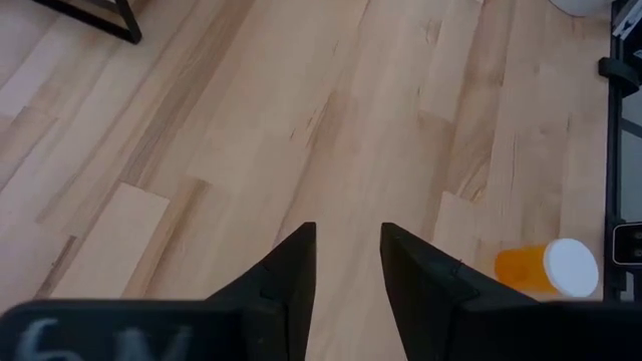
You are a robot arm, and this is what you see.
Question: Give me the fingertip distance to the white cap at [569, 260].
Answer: Estimated at 9.6 inches.

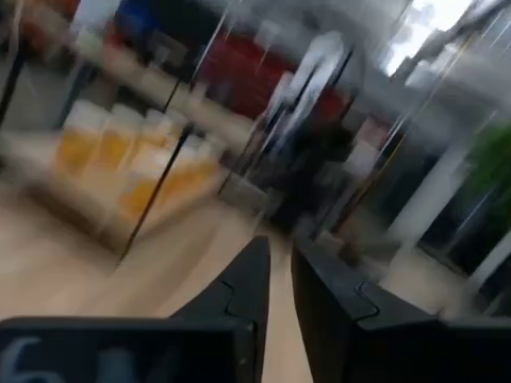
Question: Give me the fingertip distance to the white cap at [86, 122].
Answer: Estimated at 15.5 inches.

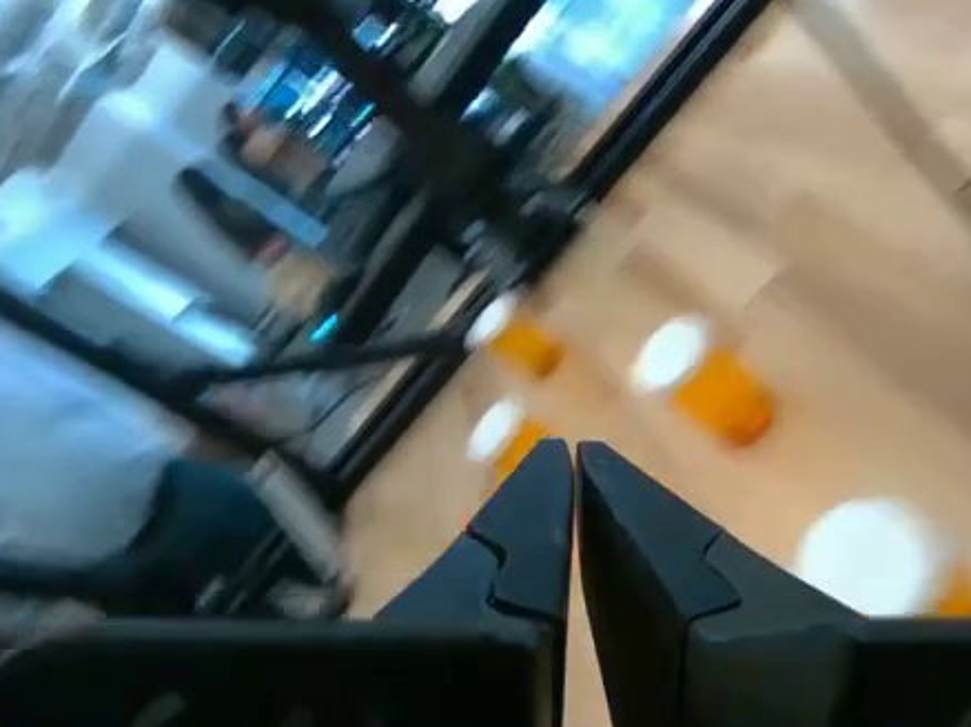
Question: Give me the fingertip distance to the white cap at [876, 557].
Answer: Estimated at 6.1 inches.

